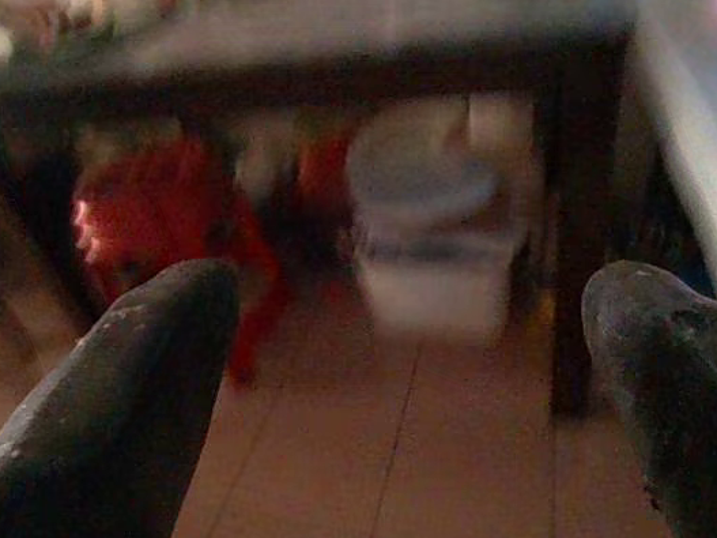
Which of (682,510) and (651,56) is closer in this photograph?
(682,510)

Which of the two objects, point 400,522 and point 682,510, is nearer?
point 682,510

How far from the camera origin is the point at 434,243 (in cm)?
98.0

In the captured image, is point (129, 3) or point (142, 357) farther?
point (129, 3)

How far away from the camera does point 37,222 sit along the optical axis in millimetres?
1033

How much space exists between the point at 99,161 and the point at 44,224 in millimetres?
155

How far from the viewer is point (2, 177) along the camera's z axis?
0.967 meters

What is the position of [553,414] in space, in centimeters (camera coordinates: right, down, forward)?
(32.7, 24.4, 92.3)

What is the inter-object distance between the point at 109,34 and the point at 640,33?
722 millimetres

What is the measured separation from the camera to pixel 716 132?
0.965 feet

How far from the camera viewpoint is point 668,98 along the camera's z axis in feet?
1.128

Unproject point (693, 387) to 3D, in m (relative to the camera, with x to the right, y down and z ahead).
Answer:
(0.043, 0.015, 0.070)

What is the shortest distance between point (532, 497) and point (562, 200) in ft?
1.573

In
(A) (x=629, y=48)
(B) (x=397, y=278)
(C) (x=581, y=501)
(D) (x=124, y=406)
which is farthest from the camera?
(B) (x=397, y=278)

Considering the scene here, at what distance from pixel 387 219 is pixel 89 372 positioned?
97.2cm

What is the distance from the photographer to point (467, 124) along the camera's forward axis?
43.16 inches

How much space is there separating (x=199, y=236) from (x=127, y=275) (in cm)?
19.2

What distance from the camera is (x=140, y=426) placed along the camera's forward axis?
0.212ft

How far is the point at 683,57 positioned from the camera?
37.3 cm

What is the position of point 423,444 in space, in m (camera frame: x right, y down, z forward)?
(0.114, 0.302, 0.960)

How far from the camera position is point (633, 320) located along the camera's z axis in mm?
85

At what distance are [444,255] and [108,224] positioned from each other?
1.885ft

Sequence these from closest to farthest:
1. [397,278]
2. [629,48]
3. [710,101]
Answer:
[710,101] < [629,48] < [397,278]
